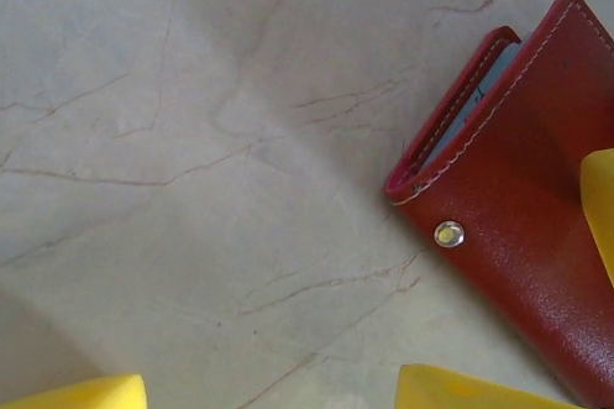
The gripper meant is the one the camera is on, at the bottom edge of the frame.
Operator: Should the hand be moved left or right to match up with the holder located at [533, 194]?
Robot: right
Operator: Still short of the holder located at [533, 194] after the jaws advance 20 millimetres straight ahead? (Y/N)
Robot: Y
